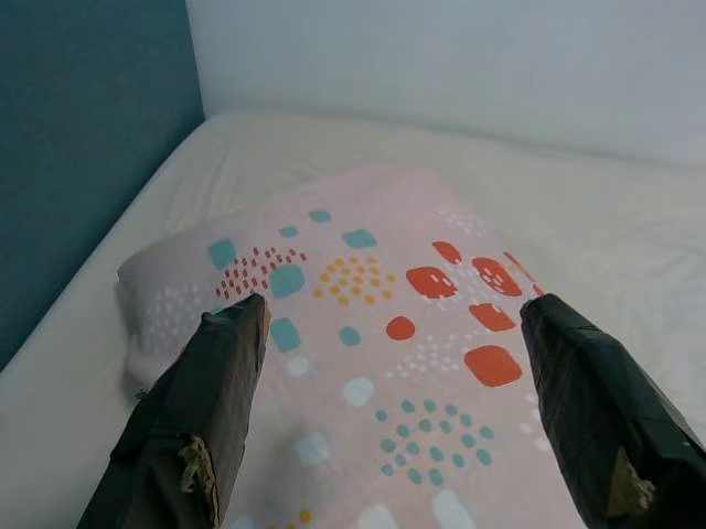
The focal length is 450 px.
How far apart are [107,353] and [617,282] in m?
0.618

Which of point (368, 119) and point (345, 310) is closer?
point (345, 310)

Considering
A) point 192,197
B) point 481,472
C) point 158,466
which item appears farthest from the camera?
point 192,197

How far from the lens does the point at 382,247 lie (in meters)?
0.362

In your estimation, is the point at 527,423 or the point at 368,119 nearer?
the point at 527,423

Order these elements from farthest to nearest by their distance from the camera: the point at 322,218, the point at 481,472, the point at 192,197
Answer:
the point at 192,197
the point at 322,218
the point at 481,472

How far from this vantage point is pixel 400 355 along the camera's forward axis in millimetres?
283

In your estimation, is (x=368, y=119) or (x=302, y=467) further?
(x=368, y=119)

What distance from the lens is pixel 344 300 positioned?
0.317m

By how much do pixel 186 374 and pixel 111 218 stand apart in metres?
0.610

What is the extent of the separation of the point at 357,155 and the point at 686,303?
0.519m

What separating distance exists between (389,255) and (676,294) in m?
0.461

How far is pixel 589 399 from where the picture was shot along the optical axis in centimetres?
7.4

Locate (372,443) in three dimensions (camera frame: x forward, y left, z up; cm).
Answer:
(24.5, -1.0, -10.2)

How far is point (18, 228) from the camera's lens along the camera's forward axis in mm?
451

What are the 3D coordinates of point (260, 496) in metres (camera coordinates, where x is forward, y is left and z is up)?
(0.243, 0.051, -0.130)

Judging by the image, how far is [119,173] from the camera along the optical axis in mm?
606

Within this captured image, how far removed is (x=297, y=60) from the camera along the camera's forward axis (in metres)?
0.795

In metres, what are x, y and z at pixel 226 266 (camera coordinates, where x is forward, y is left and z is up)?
(0.359, 0.102, -0.007)

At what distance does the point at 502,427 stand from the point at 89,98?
56.0 cm

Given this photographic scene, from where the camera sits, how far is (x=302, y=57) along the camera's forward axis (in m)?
0.791

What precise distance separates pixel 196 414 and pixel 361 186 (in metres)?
0.394

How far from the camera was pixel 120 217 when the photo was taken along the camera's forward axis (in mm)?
598
